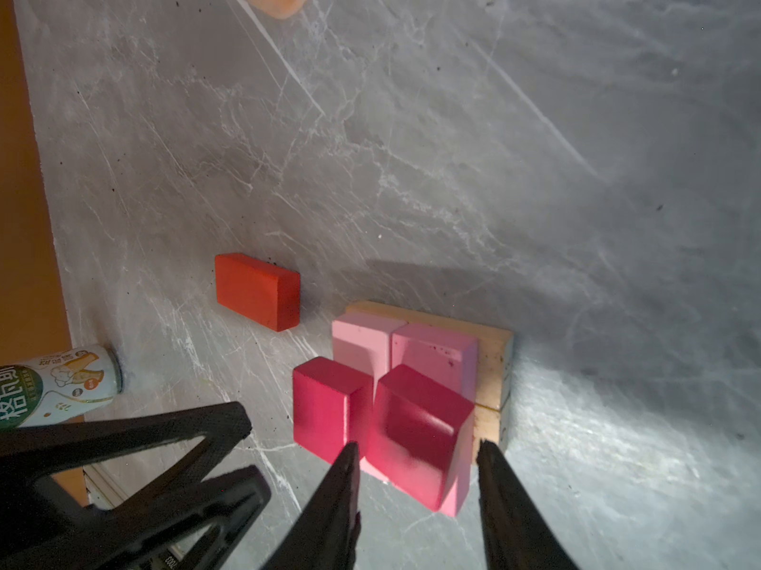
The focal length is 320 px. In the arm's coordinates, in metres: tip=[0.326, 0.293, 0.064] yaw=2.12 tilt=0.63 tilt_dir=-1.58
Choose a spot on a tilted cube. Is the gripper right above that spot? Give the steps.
Tilted cube: at (421, 423)
Spot straight below the gripper: (423, 451)
Gap right in the image ≈ -0.001 m
Gap up in the image ≈ 0.008 m
Image right, in the arm's axes = (cos(yaw), sin(yaw)) = (cos(2.12), sin(2.12)) = (-0.522, 0.853)
Image up, in the arm's axes = (-sin(yaw), cos(yaw)) = (-0.853, -0.522)
Move = gap right × image right + gap up × image up = -0.001 × (-0.522, 0.853) + 0.008 × (-0.853, -0.522) = (-0.006, -0.005) m
New position = tip + move = (0.326, 0.293) + (-0.006, -0.005) = (0.320, 0.288) m
Length of the move = √((-0.006)² + (-0.005)²) = 0.008 m
Lined up (within 0.02 m)? 0.008 < 0.02, so yes
